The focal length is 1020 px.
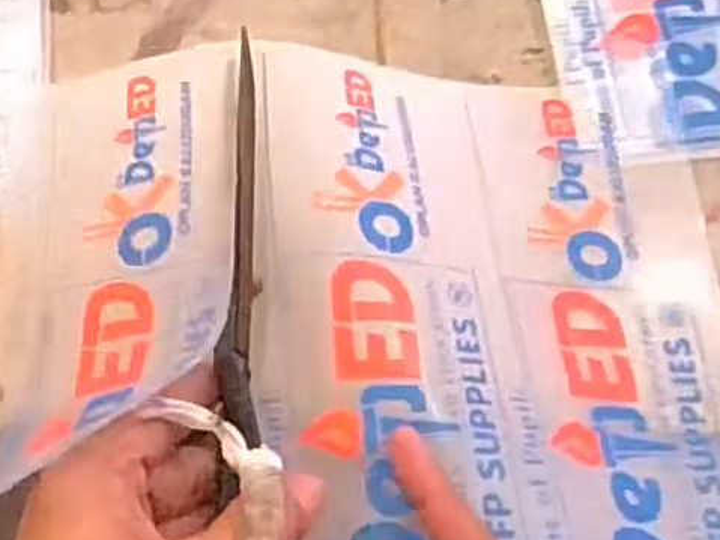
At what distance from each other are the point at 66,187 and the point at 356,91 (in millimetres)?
136

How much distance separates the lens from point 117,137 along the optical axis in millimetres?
443

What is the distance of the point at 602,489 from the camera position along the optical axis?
16.13 inches

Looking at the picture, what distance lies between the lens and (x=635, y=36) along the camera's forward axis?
0.51 meters

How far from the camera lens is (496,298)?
434mm

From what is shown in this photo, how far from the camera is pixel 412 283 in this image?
41.4cm

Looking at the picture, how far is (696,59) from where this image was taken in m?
0.50

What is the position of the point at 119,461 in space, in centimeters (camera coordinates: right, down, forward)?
(-7.9, 6.1, 33.4)

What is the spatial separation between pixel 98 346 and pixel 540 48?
259mm

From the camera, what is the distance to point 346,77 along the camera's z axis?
1.485 ft

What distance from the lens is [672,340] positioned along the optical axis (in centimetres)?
45.6

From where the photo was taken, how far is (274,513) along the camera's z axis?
1.051 ft

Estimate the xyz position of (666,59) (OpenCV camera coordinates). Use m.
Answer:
(0.147, -0.103, 0.503)

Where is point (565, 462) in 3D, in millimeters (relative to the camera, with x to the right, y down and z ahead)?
(77, 72, 406)

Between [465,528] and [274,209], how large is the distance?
0.465ft
